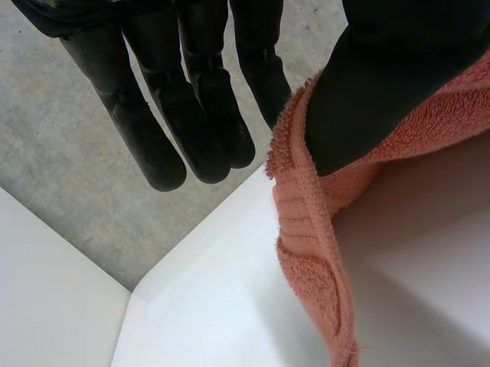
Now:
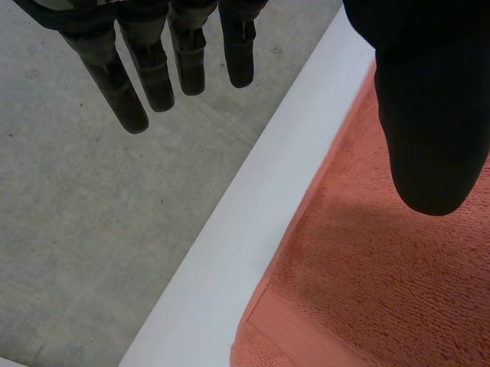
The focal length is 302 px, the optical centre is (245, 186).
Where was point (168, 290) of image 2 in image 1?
[203, 224]
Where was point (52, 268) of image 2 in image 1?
[112, 175]
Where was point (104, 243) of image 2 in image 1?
hidden
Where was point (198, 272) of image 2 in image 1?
[236, 212]
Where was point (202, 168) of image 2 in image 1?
[261, 123]
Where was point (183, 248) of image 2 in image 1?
[225, 191]
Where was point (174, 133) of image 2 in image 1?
[244, 82]
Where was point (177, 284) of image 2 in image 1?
[213, 220]
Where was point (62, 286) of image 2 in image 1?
[116, 193]
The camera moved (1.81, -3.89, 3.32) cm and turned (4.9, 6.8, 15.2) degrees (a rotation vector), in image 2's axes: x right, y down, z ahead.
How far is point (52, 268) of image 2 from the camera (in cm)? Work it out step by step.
In image 1: (112, 175)
Lens distortion: small
With the camera's turn undone = (112, 175) rotated by (-4.9, -6.8, -15.2) degrees = (72, 243)
Parallax in y = 243 - 268 = -25 px
Pixels from centre = 243 - 186 = 57 px
Depth = (focal length * move down - pixels from centre * move ahead) / parallax = (302 * (-3.89) - 57 * 3.32) / (-25) = (-1174.78 - 189.24) / (-25) = -1364.02 / (-25) = 54.6 cm
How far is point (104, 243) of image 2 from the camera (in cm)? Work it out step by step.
In image 1: hidden, so can't triangulate
Estimated depth ≈ 56.3 cm
